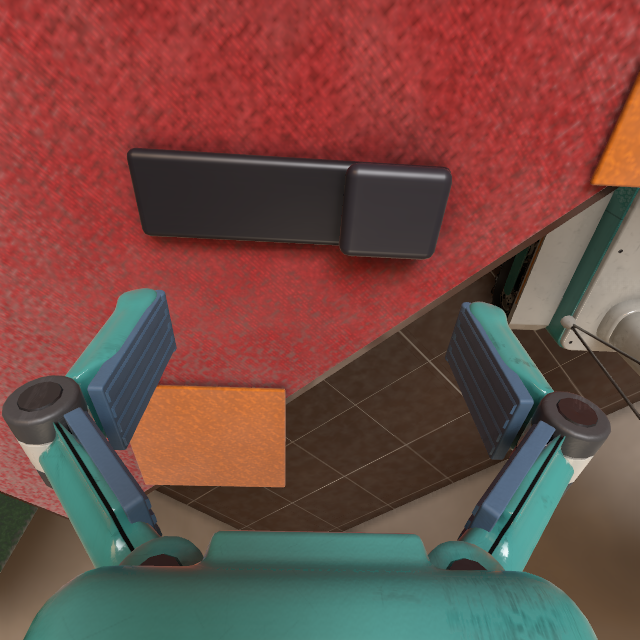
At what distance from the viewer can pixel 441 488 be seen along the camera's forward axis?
1673 millimetres

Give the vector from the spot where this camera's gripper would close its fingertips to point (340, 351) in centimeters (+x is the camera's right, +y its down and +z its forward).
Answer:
(1.6, 2.0, 13.6)

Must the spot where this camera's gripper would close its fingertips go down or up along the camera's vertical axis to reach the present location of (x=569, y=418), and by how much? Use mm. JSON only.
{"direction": "down", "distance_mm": 21}

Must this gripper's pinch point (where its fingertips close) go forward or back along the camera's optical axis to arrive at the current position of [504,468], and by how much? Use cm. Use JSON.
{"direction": "back", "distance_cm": 5.4}

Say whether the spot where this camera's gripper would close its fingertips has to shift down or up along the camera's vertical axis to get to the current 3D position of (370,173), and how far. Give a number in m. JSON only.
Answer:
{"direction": "up", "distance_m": 0.070}

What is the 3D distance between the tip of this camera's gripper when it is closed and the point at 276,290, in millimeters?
111

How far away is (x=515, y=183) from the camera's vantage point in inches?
8.11

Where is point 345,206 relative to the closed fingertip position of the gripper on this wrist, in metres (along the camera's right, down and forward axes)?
(0.015, -0.057, 0.059)

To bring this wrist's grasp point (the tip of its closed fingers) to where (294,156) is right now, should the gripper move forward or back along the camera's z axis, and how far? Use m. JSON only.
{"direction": "forward", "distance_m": 0.061}

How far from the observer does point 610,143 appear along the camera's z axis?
0.625 ft

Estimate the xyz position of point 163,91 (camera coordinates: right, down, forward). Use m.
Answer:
(-0.071, -0.104, 0.180)

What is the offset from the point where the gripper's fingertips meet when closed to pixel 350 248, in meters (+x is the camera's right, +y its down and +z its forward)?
(0.018, -0.039, 0.070)

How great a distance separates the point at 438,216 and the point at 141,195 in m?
0.149

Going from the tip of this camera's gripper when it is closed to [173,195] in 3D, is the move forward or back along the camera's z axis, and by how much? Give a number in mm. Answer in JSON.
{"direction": "forward", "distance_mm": 62}

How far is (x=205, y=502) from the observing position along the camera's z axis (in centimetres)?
172.1

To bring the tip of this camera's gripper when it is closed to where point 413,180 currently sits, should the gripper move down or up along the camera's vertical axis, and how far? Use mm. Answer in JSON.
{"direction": "up", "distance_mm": 67}

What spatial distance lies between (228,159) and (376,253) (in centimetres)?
8.7

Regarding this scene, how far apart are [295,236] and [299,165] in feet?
0.121

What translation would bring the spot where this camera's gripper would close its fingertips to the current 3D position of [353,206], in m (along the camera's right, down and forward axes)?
(0.018, -0.057, 0.057)

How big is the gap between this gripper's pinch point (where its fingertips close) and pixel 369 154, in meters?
0.107
